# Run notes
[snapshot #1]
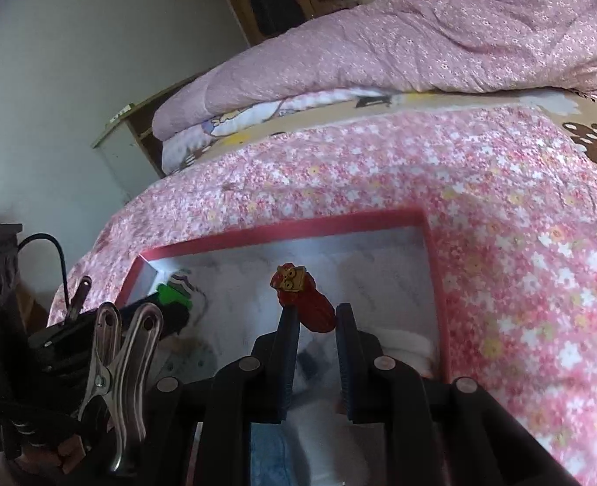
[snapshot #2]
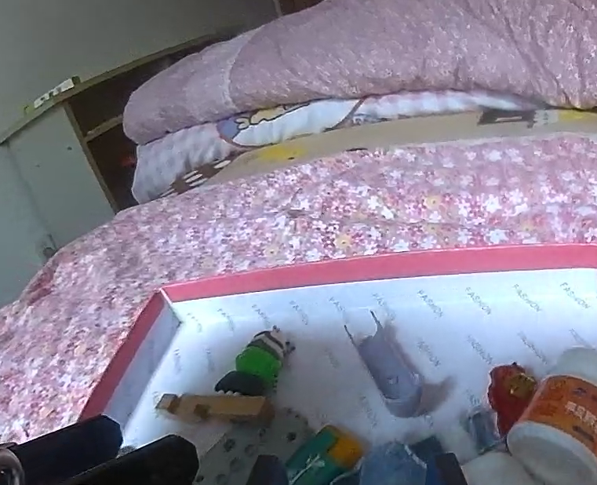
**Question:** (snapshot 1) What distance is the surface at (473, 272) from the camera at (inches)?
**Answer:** 5.5

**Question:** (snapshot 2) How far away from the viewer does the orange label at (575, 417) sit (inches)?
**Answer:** 5.3

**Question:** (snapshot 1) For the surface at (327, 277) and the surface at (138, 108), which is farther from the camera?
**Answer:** surface at (138, 108)

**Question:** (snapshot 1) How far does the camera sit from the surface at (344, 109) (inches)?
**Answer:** 20.1

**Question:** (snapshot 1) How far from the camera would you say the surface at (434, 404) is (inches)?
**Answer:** 2.4

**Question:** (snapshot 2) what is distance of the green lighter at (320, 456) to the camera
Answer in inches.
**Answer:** 7.6

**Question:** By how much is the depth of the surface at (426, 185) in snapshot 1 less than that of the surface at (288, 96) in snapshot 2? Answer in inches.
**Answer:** 21.2

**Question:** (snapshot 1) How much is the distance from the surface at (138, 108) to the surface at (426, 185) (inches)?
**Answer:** 57.9

